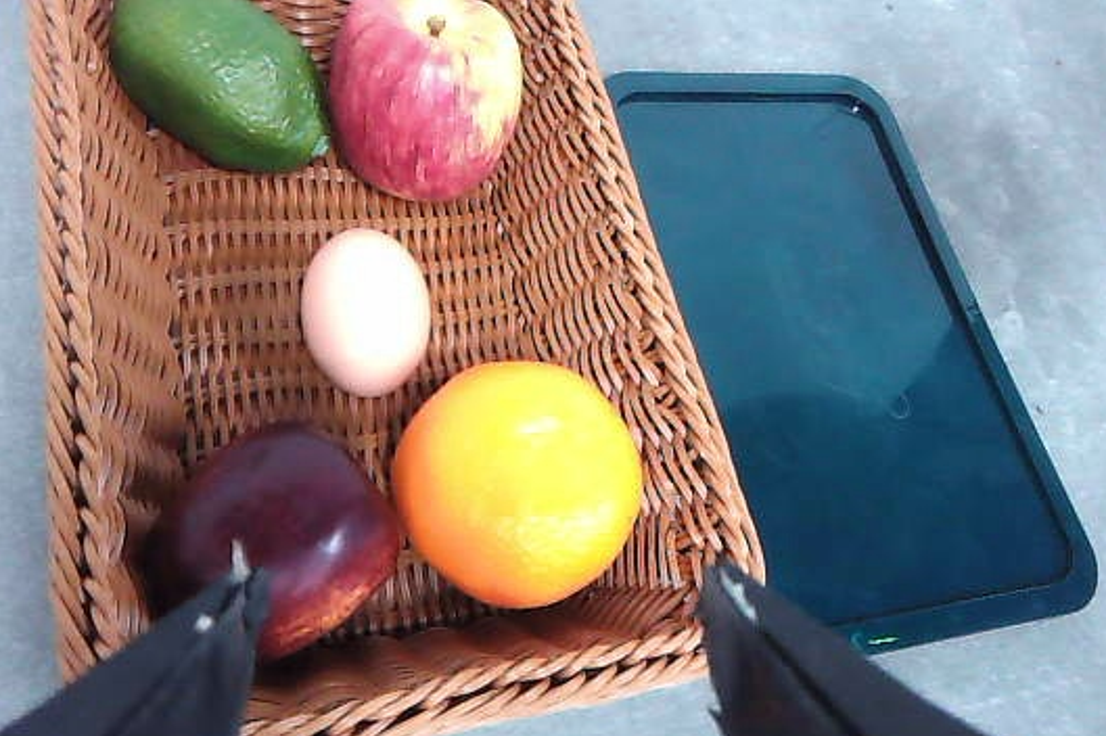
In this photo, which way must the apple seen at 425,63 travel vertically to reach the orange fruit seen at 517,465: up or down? down
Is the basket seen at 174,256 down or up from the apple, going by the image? down
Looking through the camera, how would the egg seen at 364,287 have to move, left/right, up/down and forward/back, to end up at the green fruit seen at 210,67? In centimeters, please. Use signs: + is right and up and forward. [-5.3, 7.5, 1.1]
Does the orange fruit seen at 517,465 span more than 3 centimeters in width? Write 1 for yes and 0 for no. 1
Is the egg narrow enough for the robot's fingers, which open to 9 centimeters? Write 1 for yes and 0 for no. 1
